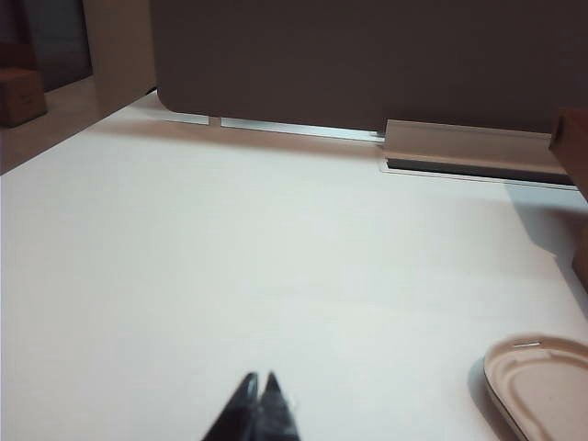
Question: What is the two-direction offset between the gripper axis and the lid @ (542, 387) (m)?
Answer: right 0.17 / down 0.16

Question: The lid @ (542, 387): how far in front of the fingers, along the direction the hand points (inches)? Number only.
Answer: 5

